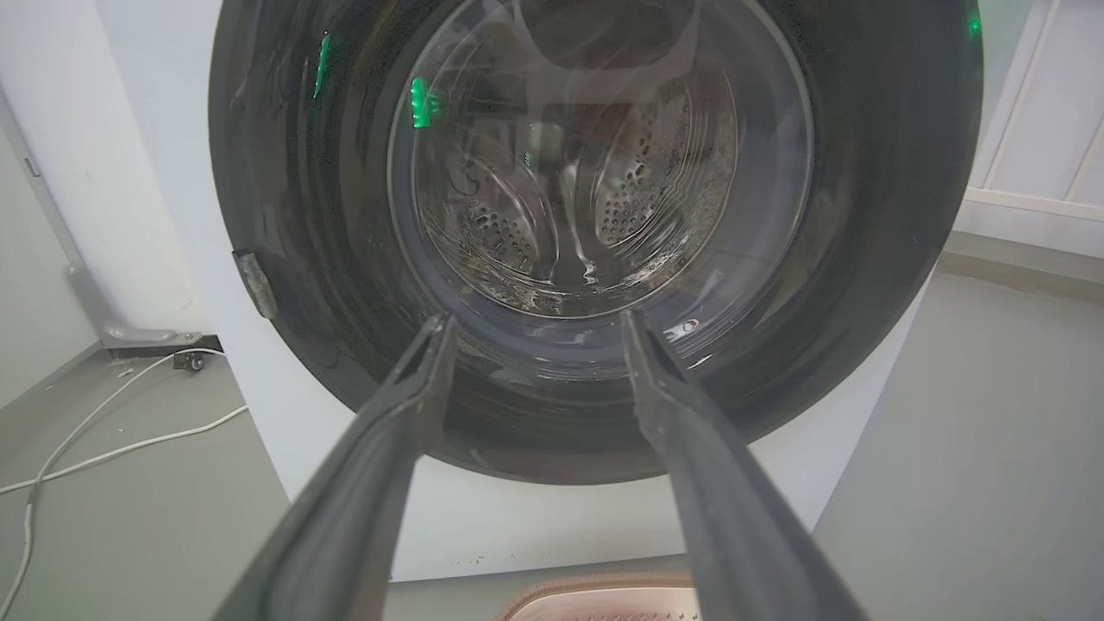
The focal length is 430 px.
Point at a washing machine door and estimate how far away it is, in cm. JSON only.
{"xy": [862, 214], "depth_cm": 29.5}
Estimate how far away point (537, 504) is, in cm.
45.0
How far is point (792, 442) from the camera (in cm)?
44.4
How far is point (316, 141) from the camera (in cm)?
25.6
